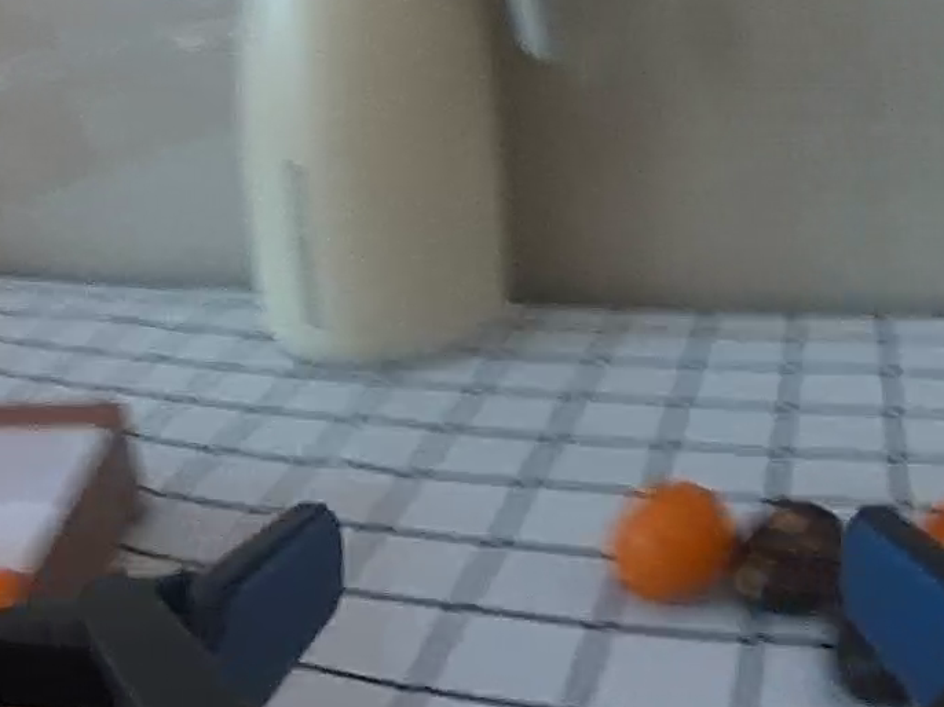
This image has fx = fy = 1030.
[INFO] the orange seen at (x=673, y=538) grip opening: 1.5 in
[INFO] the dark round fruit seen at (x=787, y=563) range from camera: 11.9 in
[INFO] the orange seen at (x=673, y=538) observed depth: 12.0 in
